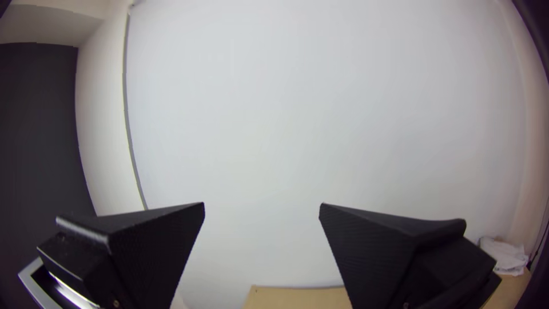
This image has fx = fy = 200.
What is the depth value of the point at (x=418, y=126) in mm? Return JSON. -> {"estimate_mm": 421}
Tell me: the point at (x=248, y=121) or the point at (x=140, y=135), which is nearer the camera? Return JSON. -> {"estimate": "point at (x=248, y=121)"}
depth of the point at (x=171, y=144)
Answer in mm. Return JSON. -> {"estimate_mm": 593}
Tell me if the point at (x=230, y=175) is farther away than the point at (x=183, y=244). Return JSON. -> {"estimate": true}
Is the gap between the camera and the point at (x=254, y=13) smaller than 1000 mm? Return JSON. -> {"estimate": true}
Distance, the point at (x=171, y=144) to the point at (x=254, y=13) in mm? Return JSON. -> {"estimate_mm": 485}
